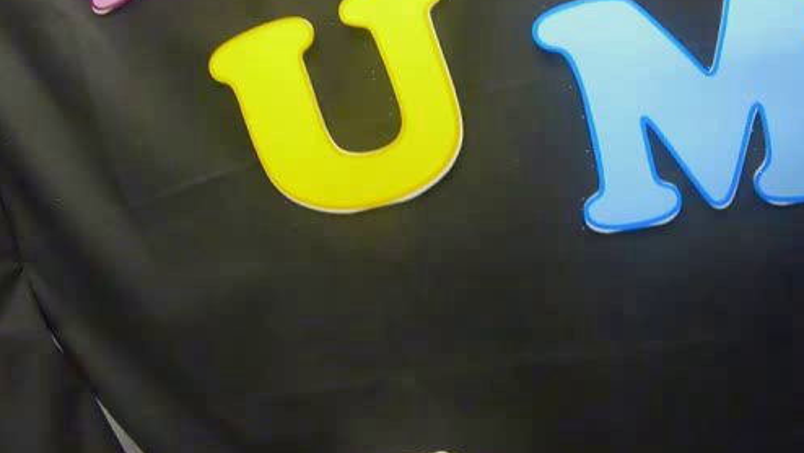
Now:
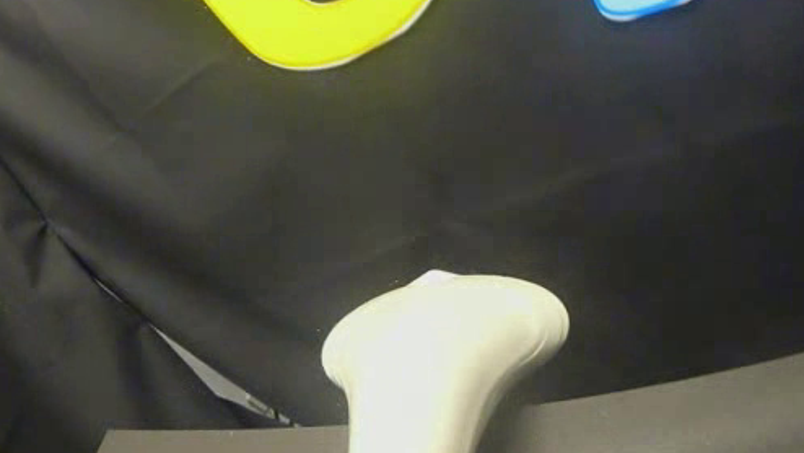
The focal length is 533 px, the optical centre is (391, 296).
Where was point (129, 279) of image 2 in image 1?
[84, 344]
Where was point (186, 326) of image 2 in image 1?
[127, 404]
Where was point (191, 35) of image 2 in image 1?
[220, 138]
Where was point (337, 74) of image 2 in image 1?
[340, 219]
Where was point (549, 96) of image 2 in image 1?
[518, 281]
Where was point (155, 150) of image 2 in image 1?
[150, 235]
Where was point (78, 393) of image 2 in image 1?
[7, 433]
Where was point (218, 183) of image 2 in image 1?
[199, 283]
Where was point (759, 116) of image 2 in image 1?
[697, 326]
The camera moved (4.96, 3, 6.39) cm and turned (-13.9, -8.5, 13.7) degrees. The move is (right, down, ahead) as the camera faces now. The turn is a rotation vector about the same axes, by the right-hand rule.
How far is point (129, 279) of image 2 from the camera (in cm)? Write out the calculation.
Same point in image 1: (84, 344)
Lens distortion: too large to triangulate
Estimated depth ≈ 79.7 cm
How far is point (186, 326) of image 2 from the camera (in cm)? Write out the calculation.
Same point in image 1: (127, 404)
Lens distortion: too large to triangulate
Estimated depth ≈ 81.9 cm
